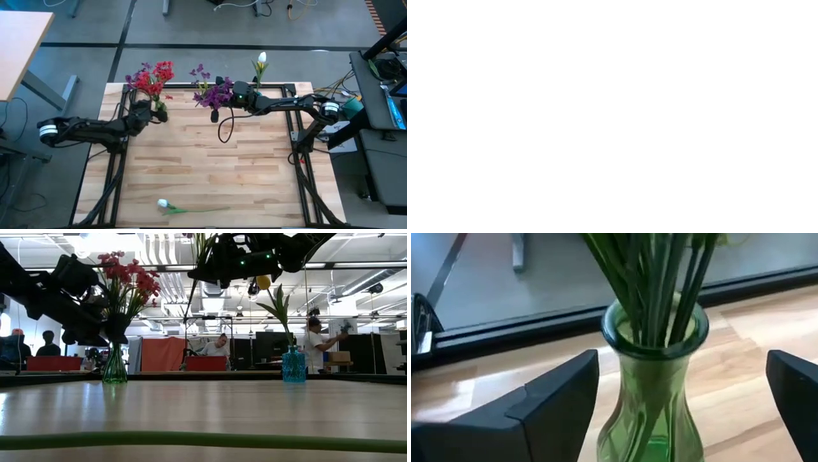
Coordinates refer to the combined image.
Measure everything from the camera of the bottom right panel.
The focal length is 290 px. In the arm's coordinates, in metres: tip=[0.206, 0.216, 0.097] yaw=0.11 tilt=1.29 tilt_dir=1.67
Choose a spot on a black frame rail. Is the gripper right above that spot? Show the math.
Black frame rail: at (507, 330)
Spot straight below the gripper: (685, 361)
Error right in the picture ≈ -0.138 m
Error up in the picture ≈ 0.114 m
Picture right, in the arm's axes = (cos(yaw), sin(yaw)) = (cos(0.11), sin(0.11)) = (0.994, 0.110)
Picture up, in the arm's axes = (-sin(yaw), cos(yaw)) = (-0.110, 0.994)
Move = error right × picture right + error up × picture up = -0.138 × (0.994, 0.110) + 0.114 × (-0.110, 0.994) = (-0.150, 0.098) m
New position = tip + move = (0.206, 0.216) + (-0.150, 0.098) = (0.056, 0.314) m
Length of the move = √((-0.150)² + 0.098²) = 0.179 m
Lined up (within 0.02 m)? 0.179 ≥ 0.02, so no
